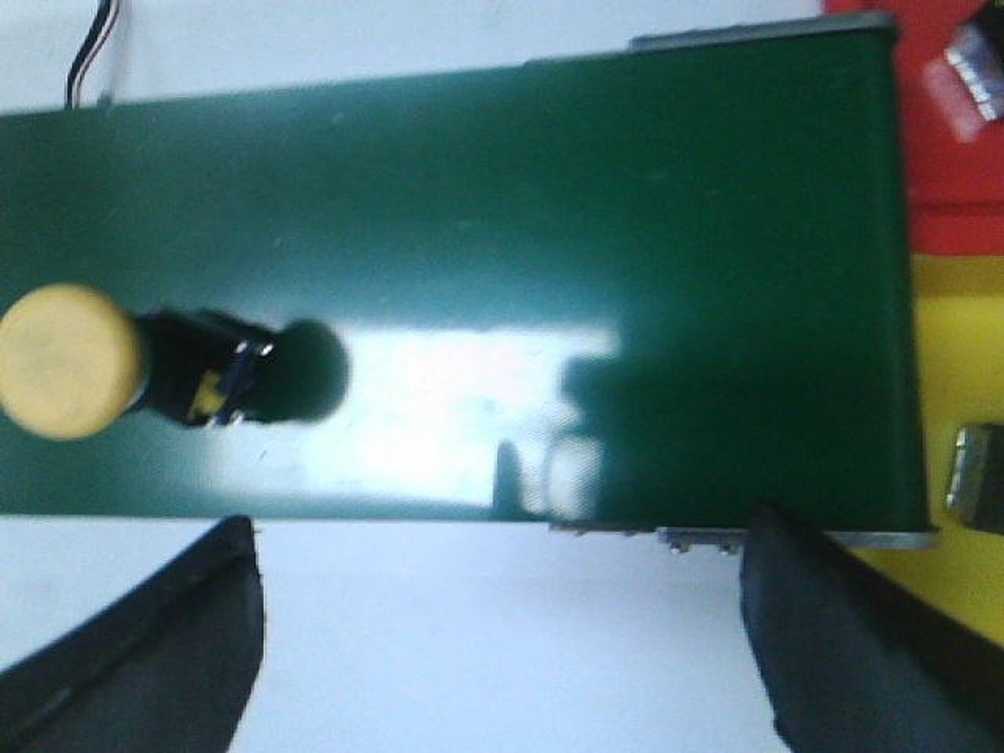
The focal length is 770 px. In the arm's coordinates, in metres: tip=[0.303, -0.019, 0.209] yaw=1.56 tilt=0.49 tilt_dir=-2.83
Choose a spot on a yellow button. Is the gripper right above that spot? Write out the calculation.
Yellow button: at (71, 345)
Spot straight below the gripper: (580, 500)
Gap right in the image ≈ -0.112 m
Gap up in the image ≈ 0.044 m
Image right, in the arm's axes = (cos(yaw), sin(yaw)) = (cos(1.56), sin(1.56)) = (0.011, 1.000)
Image up, in the arm's axes = (-sin(yaw), cos(yaw)) = (-1.000, 0.011)
Move = gap right × image right + gap up × image up = -0.112 × (0.011, 1.000) + 0.044 × (-1.000, 0.011) = (-0.045, -0.112) m
Target = tip + move = (0.303, -0.019) + (-0.045, -0.112) = (0.258, -0.131) m
Distance to move = √((-0.045)² + (-0.112)²) = 0.121 m
Lined up (within 0.02 m)? 0.121 ≥ 0.02, so no
